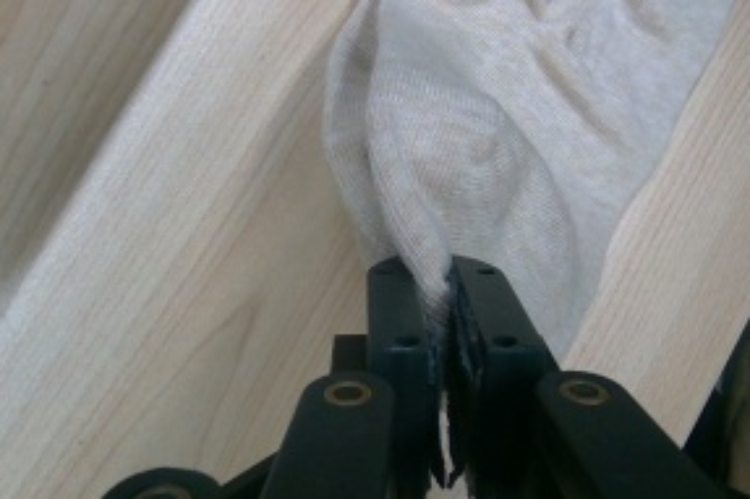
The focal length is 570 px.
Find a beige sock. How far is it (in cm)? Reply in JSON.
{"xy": [489, 144], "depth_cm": 13.3}
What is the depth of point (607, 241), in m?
0.159
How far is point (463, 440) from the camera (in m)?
0.089
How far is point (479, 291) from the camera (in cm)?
9.9
